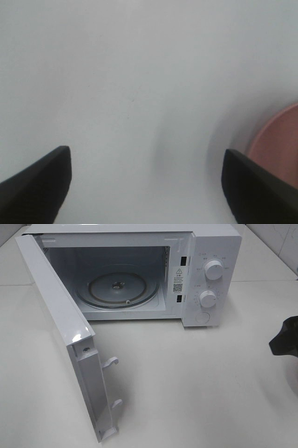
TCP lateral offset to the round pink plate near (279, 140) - right by 15.2 centimeters
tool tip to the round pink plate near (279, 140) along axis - 13.2 centimeters
